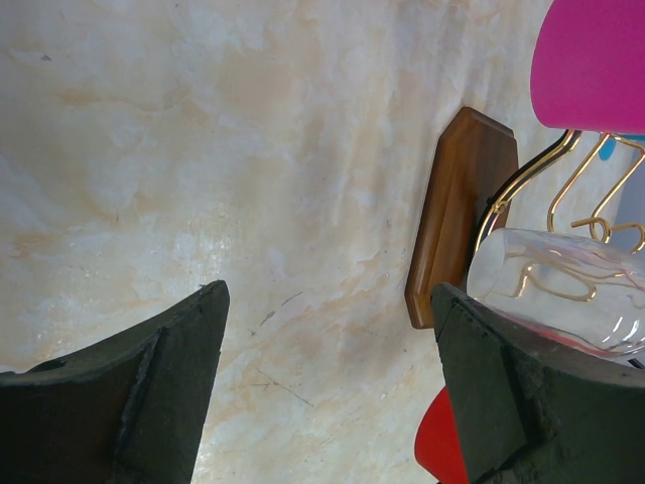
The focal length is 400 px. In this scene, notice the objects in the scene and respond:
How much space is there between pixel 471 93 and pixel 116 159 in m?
0.312

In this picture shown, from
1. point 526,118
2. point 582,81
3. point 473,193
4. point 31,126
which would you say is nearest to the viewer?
point 31,126

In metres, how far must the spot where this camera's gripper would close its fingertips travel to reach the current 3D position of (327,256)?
0.153

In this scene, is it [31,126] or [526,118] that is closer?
[31,126]

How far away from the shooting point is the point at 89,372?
6.9cm

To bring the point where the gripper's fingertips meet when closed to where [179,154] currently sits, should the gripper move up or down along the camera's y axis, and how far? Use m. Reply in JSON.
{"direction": "up", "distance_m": 0.068}

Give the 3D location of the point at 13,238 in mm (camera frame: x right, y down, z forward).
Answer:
(-146, -2, 180)

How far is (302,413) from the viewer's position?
1.062ft

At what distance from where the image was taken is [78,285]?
0.201 m

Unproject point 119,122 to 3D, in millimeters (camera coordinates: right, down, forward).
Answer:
(-105, -60, 196)

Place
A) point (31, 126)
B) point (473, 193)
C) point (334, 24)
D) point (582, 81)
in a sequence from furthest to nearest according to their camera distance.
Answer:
1. point (473, 193)
2. point (334, 24)
3. point (582, 81)
4. point (31, 126)

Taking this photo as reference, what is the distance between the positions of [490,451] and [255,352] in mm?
208

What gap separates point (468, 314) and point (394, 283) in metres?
0.252

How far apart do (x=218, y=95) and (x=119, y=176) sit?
7.1cm

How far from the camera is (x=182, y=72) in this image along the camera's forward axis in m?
0.209

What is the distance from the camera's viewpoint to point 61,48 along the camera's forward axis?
176 millimetres

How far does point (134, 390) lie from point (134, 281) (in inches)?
6.05

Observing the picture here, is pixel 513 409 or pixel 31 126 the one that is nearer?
pixel 513 409

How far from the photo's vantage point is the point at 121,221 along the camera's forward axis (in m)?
0.207

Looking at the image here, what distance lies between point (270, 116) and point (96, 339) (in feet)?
0.536

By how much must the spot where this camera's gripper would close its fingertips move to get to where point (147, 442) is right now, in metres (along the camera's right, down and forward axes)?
(-0.041, 0.025, -0.063)

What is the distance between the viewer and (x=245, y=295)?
0.265m

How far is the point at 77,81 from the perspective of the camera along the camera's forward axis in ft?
0.596

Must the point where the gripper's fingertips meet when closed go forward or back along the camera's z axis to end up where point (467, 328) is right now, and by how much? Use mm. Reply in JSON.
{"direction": "back", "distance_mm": 40}

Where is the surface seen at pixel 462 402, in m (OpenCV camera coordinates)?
(0.039, 0.047, 0.115)

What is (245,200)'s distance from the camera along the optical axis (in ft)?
0.817
